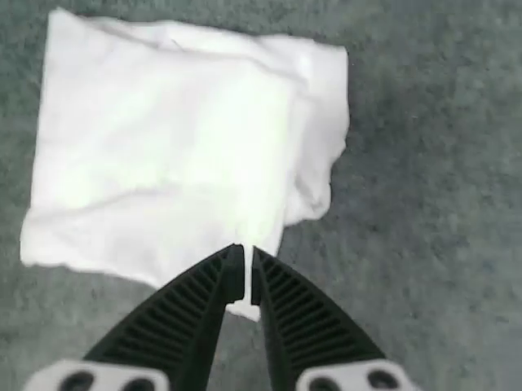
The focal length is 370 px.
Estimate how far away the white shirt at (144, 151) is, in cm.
22.1
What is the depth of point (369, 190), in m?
0.238
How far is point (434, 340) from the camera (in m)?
0.243
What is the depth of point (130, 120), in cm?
21.6
